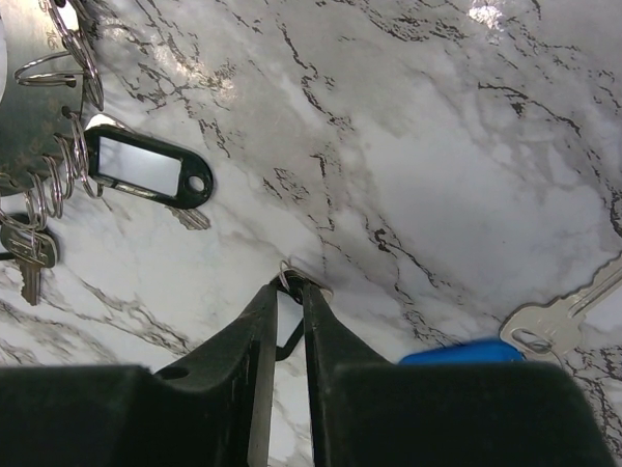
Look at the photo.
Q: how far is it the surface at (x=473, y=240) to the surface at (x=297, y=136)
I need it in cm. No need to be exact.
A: Just about 7cm.
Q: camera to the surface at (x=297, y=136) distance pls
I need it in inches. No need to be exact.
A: About 5in.
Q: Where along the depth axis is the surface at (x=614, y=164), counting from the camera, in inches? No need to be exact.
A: Maybe 4in.
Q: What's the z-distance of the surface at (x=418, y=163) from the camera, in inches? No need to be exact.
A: Approximately 5in.
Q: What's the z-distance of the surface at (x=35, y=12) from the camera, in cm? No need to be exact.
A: The camera is 12cm from the surface at (x=35, y=12).
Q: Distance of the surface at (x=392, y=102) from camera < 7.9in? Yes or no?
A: yes
